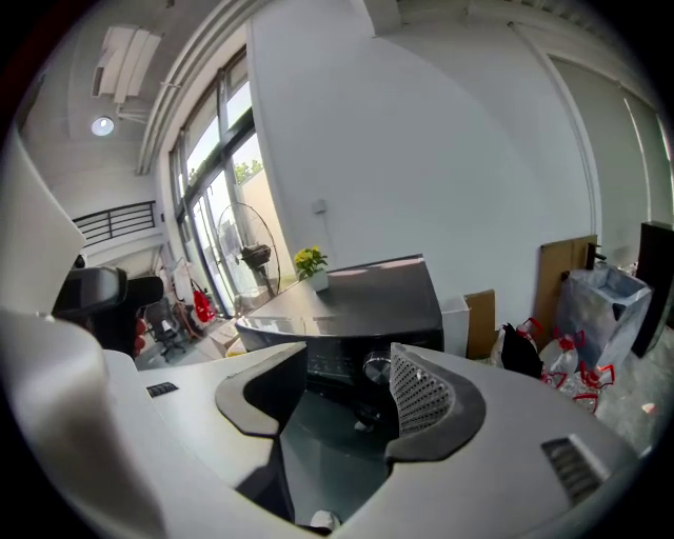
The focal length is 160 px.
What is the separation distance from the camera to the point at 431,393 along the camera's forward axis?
6.0cm

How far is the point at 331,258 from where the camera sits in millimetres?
1116

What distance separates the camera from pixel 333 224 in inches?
40.67

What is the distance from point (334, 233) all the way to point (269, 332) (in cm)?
80.5

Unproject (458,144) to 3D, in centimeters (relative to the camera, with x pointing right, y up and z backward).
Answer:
(62.2, 66.7, -61.4)

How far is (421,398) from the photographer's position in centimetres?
6.6

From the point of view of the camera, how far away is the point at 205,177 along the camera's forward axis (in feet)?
5.970

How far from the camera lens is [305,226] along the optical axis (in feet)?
3.646

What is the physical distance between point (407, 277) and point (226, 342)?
1419mm

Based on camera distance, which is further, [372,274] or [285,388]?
[372,274]

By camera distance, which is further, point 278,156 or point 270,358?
point 278,156

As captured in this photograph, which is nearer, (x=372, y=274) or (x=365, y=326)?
(x=365, y=326)

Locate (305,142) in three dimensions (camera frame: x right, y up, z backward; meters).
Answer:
(-0.257, 0.862, -0.910)

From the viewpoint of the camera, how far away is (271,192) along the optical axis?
3.599 ft

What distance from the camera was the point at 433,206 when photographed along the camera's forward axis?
2.565 ft

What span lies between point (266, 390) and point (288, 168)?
129.3cm

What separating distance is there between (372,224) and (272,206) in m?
1.160
